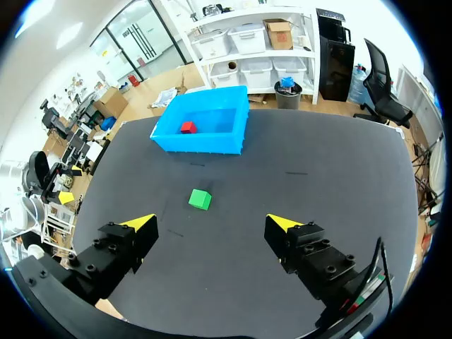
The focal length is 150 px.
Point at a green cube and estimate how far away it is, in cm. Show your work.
Position in the image: (200, 198)
Edges: (190, 195), (210, 202)
Size in the image = sqrt((210 - 190)^2 + (202 - 195)^2) = 21 px
Real size: about 4.0 cm
Depth = focal length * real size / size in the image = 150 * 4.0 / 21 = 28.6 cm
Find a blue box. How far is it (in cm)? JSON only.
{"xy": [197, 144], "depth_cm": 32.4}
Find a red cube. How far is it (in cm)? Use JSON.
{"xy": [186, 128], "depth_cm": 37.5}
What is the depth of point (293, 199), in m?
0.235
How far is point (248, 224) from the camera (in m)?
0.241
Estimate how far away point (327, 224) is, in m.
0.189
